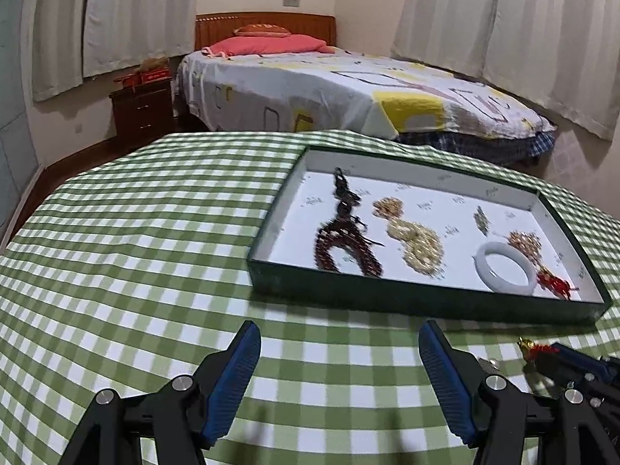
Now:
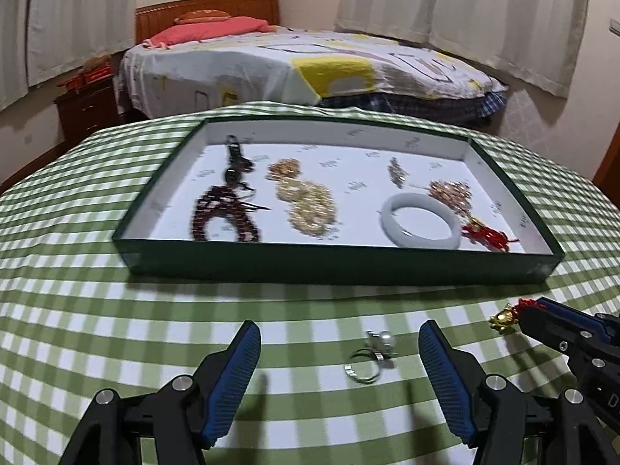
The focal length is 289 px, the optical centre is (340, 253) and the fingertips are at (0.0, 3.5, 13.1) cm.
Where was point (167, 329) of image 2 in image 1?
[303, 349]
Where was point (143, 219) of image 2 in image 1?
[267, 241]
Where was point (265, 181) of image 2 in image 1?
[374, 217]
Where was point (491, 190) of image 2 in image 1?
[555, 241]
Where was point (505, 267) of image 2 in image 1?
[566, 311]
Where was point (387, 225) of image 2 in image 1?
[481, 269]
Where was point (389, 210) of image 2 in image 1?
[482, 256]
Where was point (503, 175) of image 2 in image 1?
[565, 227]
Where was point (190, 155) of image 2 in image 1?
[296, 180]
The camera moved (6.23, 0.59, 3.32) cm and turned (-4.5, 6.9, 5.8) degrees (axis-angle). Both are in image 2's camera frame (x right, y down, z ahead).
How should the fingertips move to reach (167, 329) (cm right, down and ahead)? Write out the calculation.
Match in image 1: (303, 349)
Lens distortion: too large to triangulate
Estimated depth ≈ 14.3 cm
Right of the camera ≈ -10.2 cm
Down from the camera ≈ 4.4 cm
Offset = (right, down, depth) − fingertips = (-10.2, 4.4, 14.3) − (0.0, 3.5, 13.1) = (-10.2, 0.9, 1.2) cm
Between the fingers? no
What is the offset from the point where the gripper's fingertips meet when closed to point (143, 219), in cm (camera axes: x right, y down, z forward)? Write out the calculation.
Match in image 1: (267, 241)
Lens distortion: too large to triangulate
Estimated depth ≈ 17.9 cm
Right of the camera ≈ -14.8 cm
Down from the camera ≈ -2.6 cm
Offset = (right, down, depth) − fingertips = (-14.8, -2.6, 17.9) − (0.0, 3.5, 13.1) = (-14.8, -6.1, 4.8) cm
Between the fingers? no
